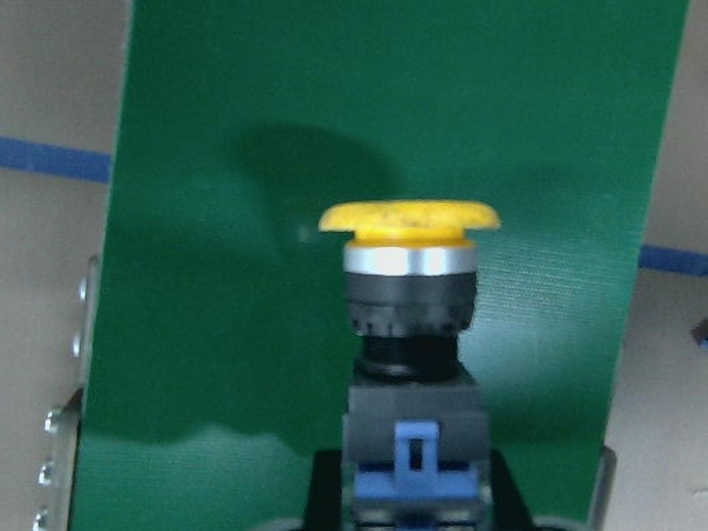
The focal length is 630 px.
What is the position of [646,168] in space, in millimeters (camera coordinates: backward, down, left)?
(-185, -29, -87)

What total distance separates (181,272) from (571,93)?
0.388 feet

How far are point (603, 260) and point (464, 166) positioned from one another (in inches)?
2.03

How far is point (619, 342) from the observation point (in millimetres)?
192

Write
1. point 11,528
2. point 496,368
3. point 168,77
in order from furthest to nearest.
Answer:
point 11,528
point 496,368
point 168,77

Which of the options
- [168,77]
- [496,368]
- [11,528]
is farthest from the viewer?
[11,528]

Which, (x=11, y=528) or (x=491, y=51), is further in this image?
(x=11, y=528)

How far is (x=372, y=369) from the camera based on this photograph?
0.125 meters

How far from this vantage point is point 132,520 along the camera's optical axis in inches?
6.85

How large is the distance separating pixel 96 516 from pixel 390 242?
0.114 meters

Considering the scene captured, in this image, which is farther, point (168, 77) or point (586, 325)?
point (586, 325)

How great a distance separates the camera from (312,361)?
0.176 metres

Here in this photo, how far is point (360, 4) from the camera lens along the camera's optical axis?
0.164 metres

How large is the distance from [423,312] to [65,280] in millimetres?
158

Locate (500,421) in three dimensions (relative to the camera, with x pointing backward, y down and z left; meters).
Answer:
(-0.189, 0.047, -0.043)

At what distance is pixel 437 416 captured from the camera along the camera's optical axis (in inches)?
4.72

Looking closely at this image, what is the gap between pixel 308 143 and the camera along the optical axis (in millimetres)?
167

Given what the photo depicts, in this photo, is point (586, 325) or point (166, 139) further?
point (586, 325)

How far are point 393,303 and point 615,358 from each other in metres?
0.103

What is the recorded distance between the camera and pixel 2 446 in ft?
0.766

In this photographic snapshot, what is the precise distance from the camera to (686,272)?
276 mm

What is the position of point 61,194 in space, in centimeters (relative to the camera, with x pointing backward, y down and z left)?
(-22.4, -2.5, 10.3)

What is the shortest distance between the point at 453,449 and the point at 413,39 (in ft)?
0.350
